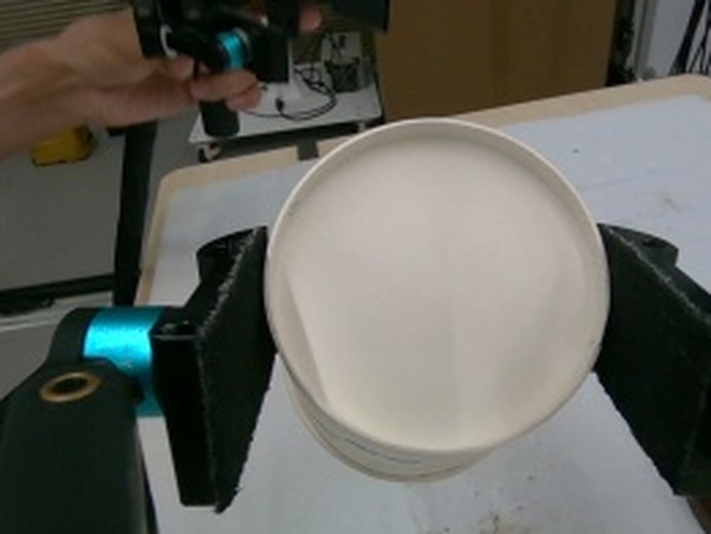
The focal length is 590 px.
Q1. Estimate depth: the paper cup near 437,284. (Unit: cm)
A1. 10.4 cm

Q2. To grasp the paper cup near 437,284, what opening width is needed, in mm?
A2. 58 mm

